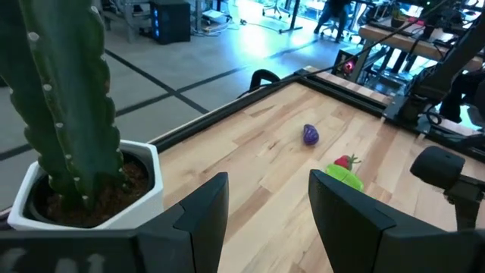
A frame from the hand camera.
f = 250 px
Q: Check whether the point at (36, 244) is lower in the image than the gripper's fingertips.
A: yes
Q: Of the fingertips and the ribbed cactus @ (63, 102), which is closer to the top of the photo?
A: the ribbed cactus @ (63, 102)
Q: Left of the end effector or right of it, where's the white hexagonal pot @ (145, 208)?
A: left
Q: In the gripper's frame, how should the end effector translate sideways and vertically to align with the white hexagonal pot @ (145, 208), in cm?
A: left: 11.4 cm / down: 10.0 cm
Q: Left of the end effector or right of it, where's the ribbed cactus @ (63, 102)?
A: left
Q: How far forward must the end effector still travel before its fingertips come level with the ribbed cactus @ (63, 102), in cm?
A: 7.5 cm
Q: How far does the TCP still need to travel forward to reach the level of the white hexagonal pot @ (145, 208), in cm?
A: 11.7 cm
